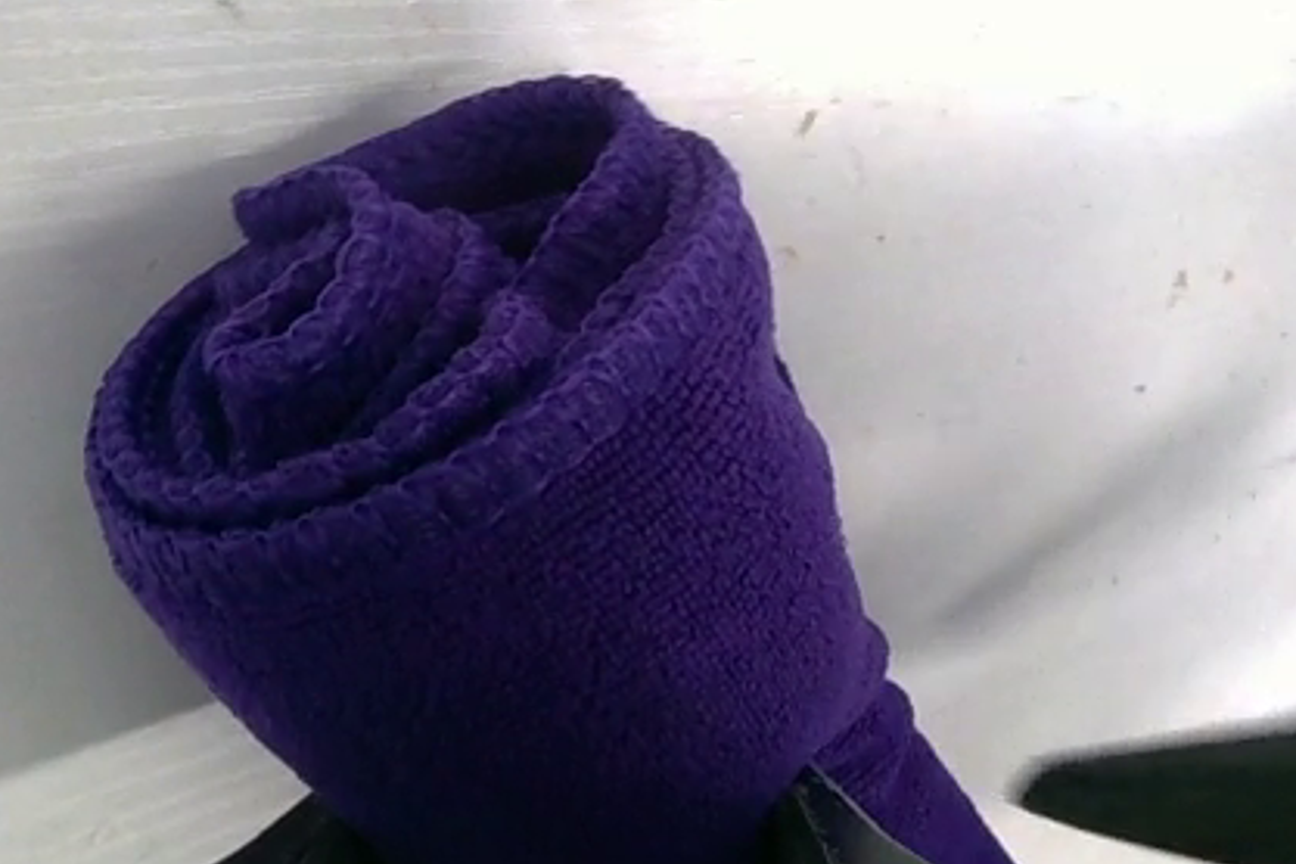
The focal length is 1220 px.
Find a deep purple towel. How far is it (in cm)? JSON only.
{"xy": [461, 473], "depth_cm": 9.1}
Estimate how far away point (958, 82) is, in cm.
17.6
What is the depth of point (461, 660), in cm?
10.1
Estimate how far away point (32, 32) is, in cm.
11.3
